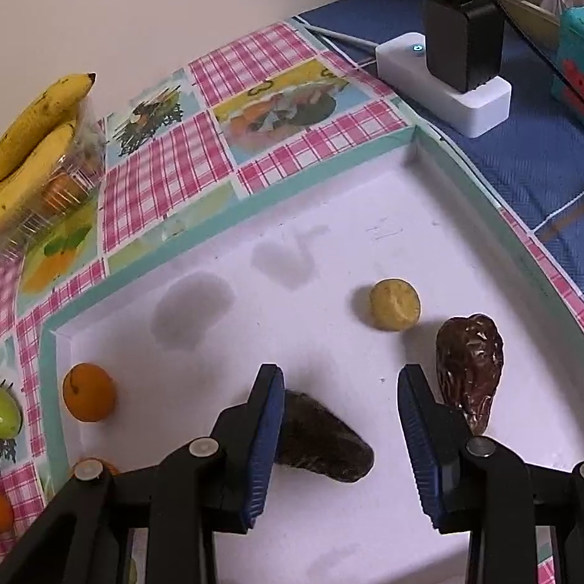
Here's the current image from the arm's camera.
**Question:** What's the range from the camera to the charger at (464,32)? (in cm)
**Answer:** 19.2 centimetres

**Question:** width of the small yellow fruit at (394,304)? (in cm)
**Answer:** 2.5 centimetres

